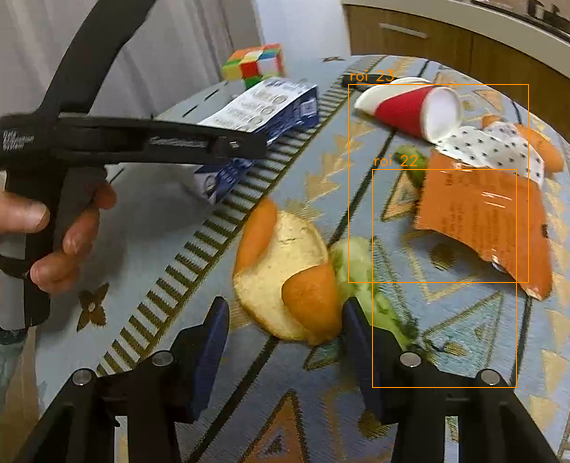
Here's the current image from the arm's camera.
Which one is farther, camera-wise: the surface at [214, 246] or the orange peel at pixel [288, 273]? The surface at [214, 246].
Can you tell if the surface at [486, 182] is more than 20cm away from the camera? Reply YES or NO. NO.
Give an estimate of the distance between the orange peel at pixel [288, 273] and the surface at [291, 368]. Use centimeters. 4.8cm.
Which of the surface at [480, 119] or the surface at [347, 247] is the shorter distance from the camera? The surface at [347, 247].
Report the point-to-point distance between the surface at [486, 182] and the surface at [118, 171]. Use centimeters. 33.0cm.
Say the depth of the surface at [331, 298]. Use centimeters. 12.4cm.
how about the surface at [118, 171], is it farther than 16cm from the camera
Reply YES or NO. YES.
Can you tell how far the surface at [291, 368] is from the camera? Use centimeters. 12.8cm.
